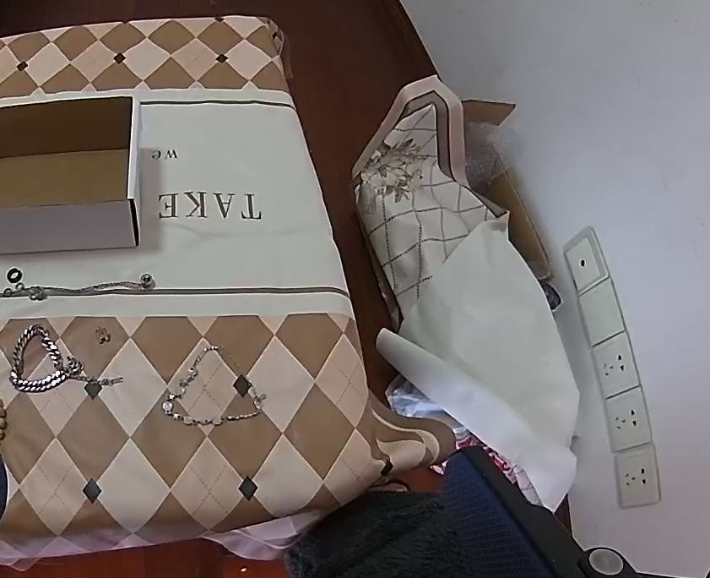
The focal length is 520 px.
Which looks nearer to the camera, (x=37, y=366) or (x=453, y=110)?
(x=37, y=366)

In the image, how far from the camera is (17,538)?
1.002 feet

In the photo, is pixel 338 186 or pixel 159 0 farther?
pixel 159 0

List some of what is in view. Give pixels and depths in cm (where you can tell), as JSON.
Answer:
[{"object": "tiny earring", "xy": [103, 332], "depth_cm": 38.3}, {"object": "fine link bracelet", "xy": [213, 398]}]

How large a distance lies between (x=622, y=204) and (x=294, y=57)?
2.877ft

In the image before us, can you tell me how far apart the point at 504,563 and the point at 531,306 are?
2.563ft

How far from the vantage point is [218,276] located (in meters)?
0.438

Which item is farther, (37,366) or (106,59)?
(106,59)

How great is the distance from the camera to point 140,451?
1.173 feet

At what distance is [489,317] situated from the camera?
798 mm

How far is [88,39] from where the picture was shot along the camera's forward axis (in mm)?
517

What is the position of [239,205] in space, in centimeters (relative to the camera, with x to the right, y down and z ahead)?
(-10.7, -7.8, 47.4)

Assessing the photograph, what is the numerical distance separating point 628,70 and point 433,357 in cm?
54.6

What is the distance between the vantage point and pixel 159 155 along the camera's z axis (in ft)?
1.551

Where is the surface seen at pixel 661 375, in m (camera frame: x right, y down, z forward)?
(0.468, 0.120, 0.674)

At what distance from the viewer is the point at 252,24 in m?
0.597

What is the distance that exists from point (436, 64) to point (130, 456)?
1.180 meters

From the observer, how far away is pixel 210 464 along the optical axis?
0.372m
